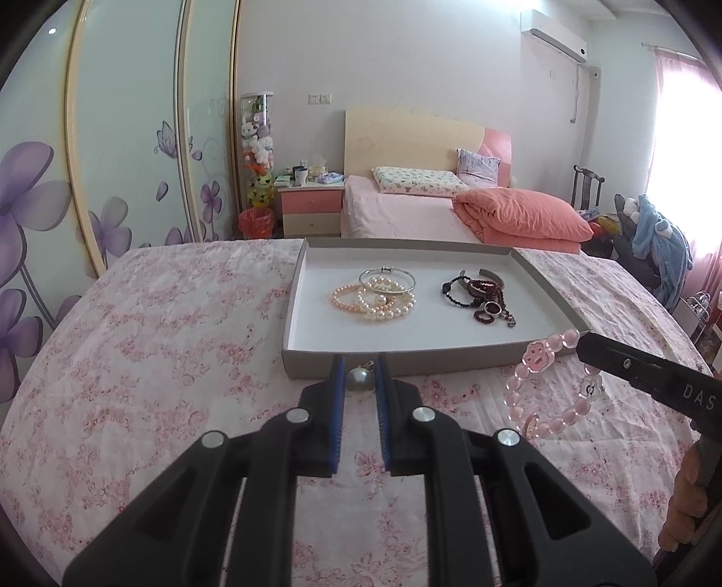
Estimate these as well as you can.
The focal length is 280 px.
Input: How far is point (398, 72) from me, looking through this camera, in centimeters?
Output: 163.4 centimeters
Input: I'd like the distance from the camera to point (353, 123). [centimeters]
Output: 181.6 centimeters
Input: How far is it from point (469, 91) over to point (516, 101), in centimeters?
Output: 52.1 centimeters
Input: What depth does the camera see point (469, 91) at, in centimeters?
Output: 173.3 centimeters
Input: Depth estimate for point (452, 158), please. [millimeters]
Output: 2013 millimeters
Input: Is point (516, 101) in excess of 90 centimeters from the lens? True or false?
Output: true
